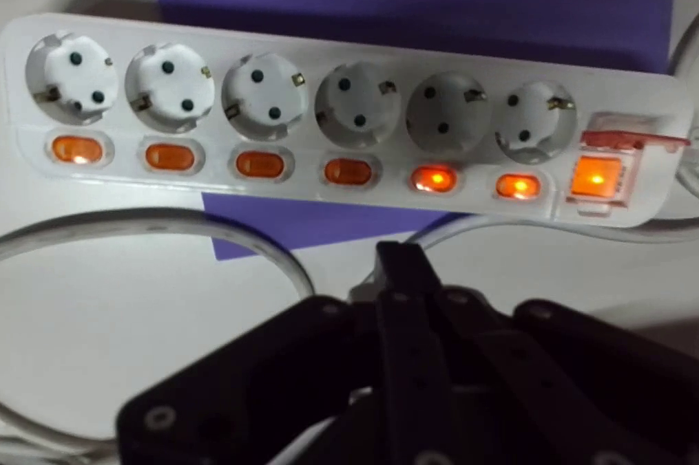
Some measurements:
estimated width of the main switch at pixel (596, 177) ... 2.4 centimetres
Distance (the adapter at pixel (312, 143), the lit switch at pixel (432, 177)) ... 6.0 centimetres
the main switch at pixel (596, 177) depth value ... 24.6 centimetres
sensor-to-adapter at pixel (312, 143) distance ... 23.6 centimetres
